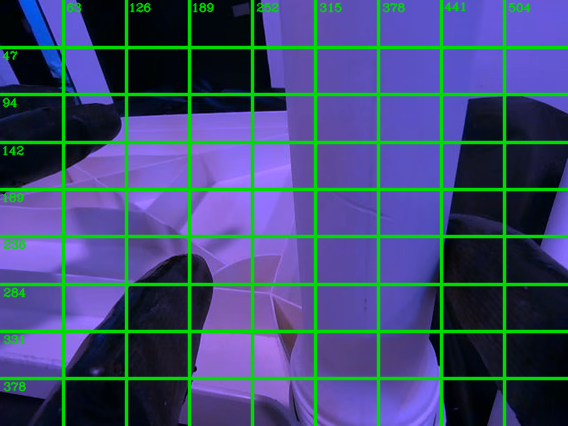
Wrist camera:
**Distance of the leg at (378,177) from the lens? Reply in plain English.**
The distance from the camera to the leg at (378,177) is 2.7 in.

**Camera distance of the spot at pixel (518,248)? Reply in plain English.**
From the viewpoint of this photo, the spot at pixel (518,248) is 2.8 in away.

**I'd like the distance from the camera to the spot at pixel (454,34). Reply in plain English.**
The camera depth at the spot at pixel (454,34) is 2.4 in.

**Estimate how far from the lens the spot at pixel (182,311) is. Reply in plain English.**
From the lens, the spot at pixel (182,311) is about 3.1 in away.

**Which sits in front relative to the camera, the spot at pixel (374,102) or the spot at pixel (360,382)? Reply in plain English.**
In the depth comparison of the spot at pixel (374,102) and the spot at pixel (360,382), the closer one is the spot at pixel (374,102).

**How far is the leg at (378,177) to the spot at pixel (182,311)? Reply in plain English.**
Taking depth into account, the leg at (378,177) and the spot at pixel (182,311) are 2.0 in apart.

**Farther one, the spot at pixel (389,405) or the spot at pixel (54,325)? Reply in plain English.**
Out of the spot at pixel (389,405) and the spot at pixel (54,325), the one further from the camera is the spot at pixel (54,325).

